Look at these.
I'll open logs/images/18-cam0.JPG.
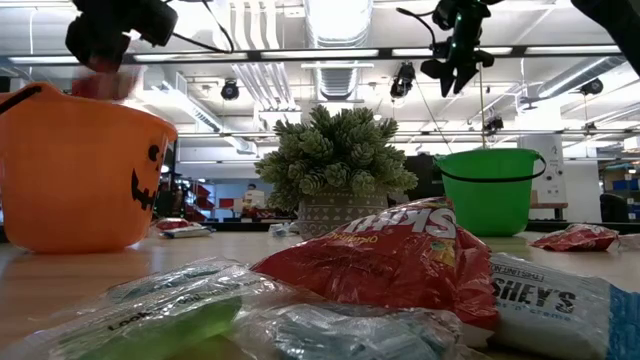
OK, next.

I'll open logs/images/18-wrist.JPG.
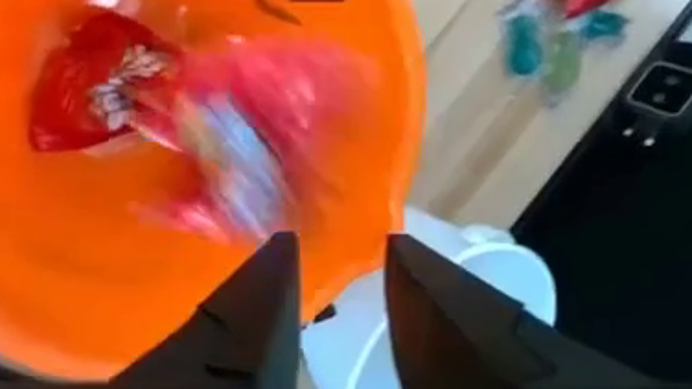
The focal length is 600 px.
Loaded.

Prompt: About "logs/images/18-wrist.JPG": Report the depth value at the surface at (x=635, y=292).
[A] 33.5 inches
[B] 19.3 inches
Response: B

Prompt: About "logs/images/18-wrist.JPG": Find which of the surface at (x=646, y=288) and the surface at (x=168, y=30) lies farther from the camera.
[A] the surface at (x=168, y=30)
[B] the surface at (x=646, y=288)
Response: B

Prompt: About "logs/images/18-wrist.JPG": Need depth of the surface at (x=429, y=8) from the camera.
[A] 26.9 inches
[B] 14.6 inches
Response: B

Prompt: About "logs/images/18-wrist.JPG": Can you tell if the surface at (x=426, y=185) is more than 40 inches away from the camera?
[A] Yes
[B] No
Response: B

